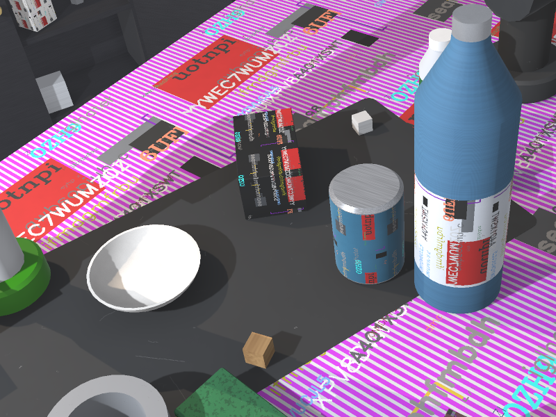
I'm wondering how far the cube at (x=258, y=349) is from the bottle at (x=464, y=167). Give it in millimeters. I'd say 263 millimeters.
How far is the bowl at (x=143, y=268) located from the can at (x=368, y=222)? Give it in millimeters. 270 millimeters or so.
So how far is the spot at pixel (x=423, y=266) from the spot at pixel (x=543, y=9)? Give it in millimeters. Estimated: 389 millimeters.
